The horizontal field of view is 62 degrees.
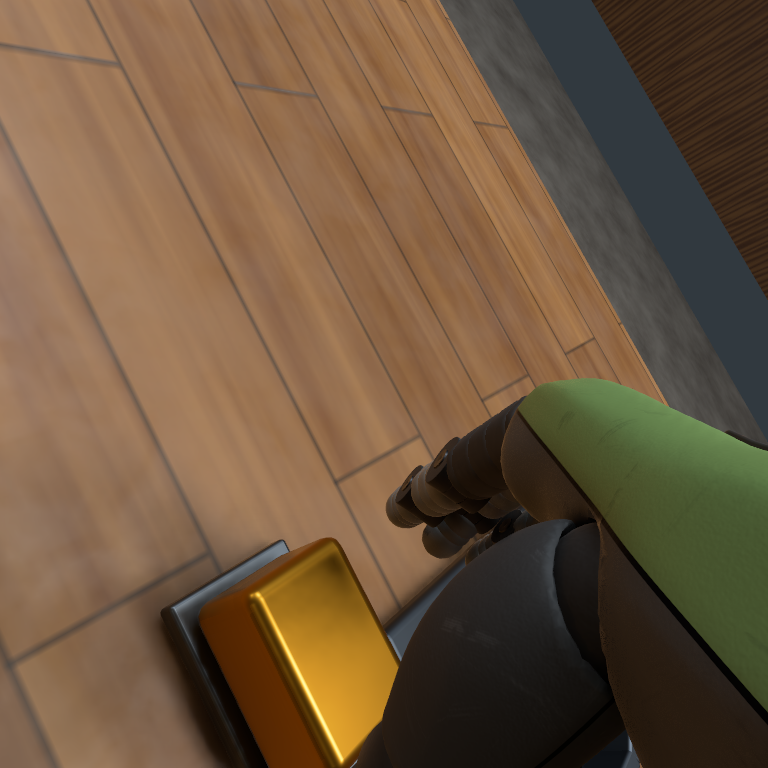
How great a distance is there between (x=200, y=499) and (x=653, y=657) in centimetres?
23.2

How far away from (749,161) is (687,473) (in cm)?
716.1

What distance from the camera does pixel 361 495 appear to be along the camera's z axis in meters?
0.334

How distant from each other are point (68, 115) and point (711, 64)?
7.154m

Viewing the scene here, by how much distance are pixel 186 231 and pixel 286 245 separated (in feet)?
0.215

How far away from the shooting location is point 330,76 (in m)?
0.494

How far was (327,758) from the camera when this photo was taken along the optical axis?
20.9cm

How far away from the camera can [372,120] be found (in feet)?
1.674

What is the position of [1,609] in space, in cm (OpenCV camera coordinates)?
(-12.4, 7.3, 20.6)

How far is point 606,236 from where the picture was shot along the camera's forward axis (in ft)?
11.806

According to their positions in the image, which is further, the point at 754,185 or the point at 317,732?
the point at 754,185

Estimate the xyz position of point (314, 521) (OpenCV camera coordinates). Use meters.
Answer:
(-0.033, 0.066, 0.306)

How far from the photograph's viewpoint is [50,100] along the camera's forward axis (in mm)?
303

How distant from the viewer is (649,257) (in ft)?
13.167

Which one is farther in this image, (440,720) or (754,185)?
(754,185)

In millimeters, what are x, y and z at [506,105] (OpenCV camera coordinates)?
(647, -1471, 3370)

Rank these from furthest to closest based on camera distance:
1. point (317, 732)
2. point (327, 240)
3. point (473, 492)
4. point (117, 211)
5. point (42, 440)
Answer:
point (327, 240) → point (117, 211) → point (42, 440) → point (317, 732) → point (473, 492)

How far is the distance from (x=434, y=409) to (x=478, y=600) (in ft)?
1.047

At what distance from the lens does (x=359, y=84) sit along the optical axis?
0.521 metres

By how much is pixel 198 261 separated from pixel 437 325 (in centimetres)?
18.4

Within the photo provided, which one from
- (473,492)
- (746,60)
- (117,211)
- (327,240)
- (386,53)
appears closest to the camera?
(473,492)

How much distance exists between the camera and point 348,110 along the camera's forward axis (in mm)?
491

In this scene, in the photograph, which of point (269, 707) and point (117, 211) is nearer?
point (269, 707)
